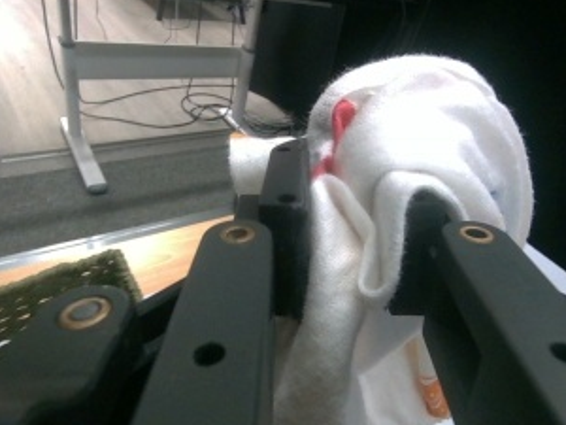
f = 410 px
Point (x=149, y=53) is it farther from camera than point (x=457, y=229)? Return a boolean.
=> True
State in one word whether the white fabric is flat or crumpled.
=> Crumpled
Which object, the white cloth at (x=416, y=138) or point (x=44, y=50), has more distance to the camera?
=> Point (x=44, y=50)
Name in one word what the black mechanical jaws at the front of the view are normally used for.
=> Gripping
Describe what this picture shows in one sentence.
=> A dark gripper holds a bunched-up white cloth with a bit of red on it above a light wooden surface, with a pale metal frame and loose cables on the floor behind.
